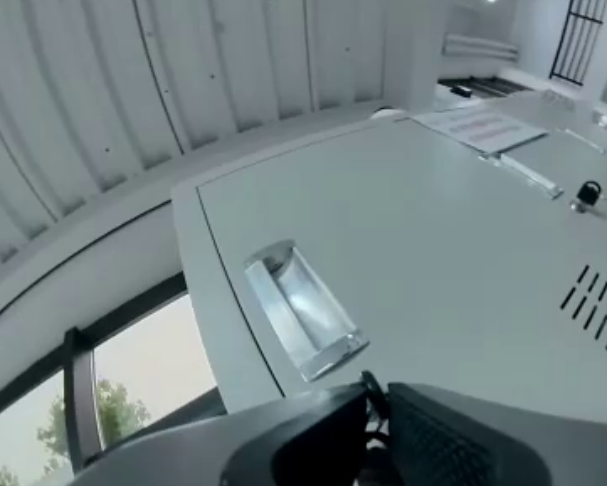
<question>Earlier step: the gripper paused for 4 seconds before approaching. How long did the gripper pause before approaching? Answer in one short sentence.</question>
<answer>It paused for 4 seconds.</answer>
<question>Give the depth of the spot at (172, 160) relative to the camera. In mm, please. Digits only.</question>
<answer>1256</answer>
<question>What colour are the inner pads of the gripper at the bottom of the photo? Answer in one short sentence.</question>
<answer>The inner pads are black.</answer>
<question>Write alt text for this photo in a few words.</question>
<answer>Gripper facing a pale metal cabinet</answer>
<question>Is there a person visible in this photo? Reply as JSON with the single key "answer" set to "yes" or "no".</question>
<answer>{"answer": "no"}</answer>
